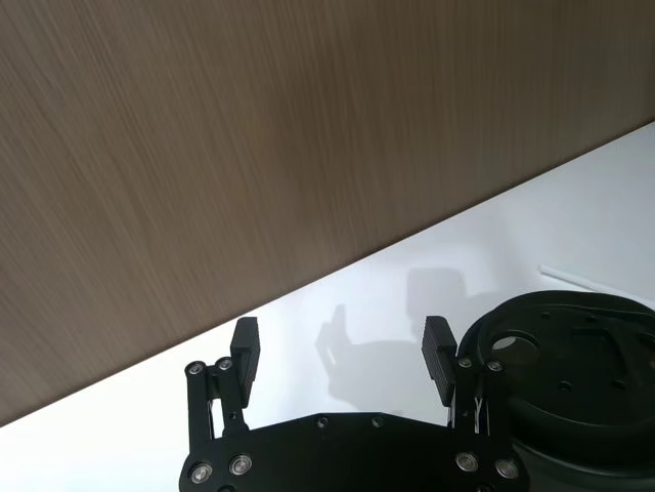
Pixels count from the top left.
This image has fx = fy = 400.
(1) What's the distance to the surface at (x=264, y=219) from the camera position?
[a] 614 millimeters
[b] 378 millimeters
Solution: [b]
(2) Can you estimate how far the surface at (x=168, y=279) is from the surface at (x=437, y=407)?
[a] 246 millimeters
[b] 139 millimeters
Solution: [a]
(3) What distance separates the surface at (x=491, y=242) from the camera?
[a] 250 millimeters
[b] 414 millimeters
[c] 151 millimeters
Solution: [b]
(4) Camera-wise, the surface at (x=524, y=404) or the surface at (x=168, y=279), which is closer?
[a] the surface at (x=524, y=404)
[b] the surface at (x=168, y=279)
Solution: [a]
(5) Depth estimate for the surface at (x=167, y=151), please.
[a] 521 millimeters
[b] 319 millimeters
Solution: [b]
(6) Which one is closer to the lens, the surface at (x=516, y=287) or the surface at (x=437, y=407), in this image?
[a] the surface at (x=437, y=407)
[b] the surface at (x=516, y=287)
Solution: [a]
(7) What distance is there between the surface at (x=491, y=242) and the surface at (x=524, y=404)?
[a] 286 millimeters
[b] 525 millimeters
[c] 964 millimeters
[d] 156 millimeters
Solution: [a]
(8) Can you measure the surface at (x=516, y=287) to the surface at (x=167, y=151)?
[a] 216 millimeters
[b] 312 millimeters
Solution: [b]
